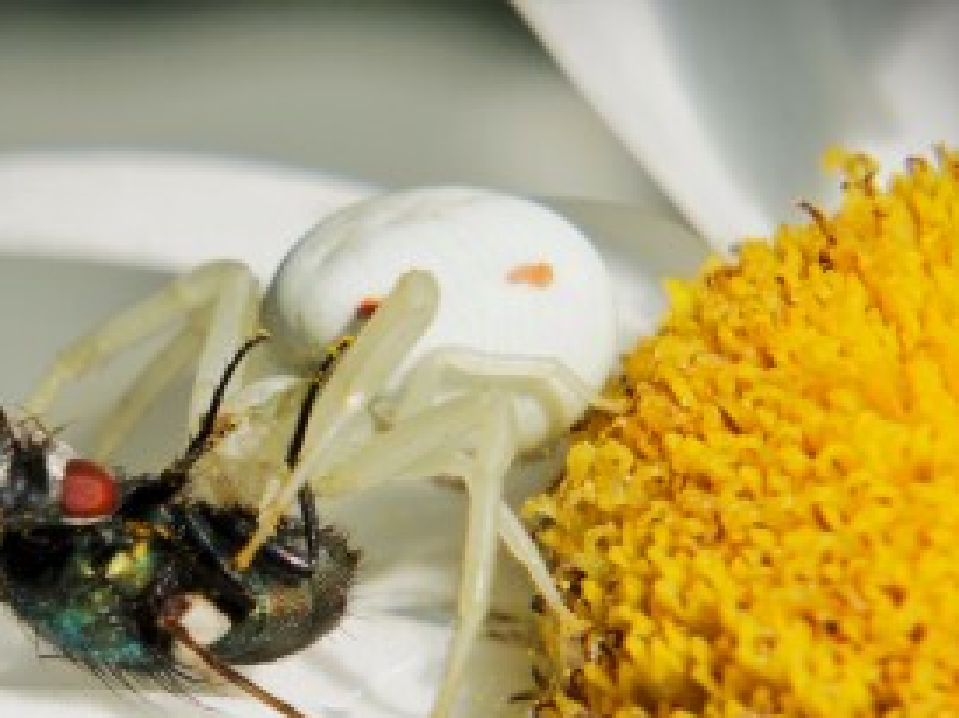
* **the black fly camera depth:** 3 inches
* **est. distance the black fly at (152, 565) to point (796, 15):** 1 inch
* **the white crab spider z distance from camera:** 3 inches
* **depth reading for point (792, 551):** 3 inches
* **distance from camera to point (796, 15):** 3 inches
